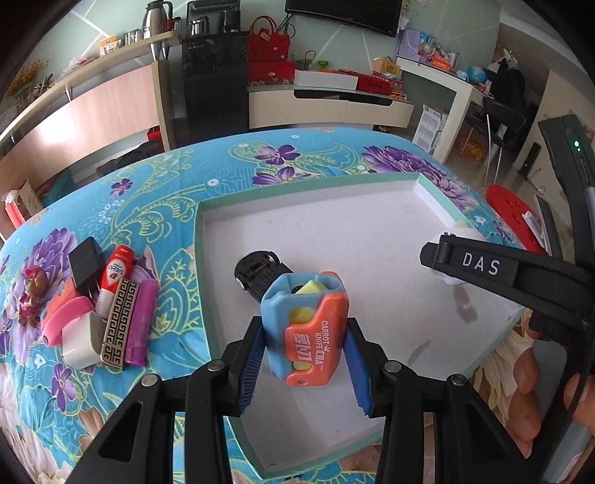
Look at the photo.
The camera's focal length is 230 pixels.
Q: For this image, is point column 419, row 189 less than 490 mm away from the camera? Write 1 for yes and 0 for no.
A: 1
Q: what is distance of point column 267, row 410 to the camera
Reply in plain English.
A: I'd say 128 mm.
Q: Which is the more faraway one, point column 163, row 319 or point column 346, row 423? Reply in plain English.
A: Point column 163, row 319 is the more distant one.
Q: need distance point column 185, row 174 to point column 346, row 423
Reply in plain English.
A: Just about 334 mm.
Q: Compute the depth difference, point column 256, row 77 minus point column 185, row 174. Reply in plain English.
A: Roughly 735 mm farther from the camera.
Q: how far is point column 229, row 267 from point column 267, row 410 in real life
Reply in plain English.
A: Somewhere around 121 mm.
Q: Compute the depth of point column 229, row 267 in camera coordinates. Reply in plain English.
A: About 193 mm.
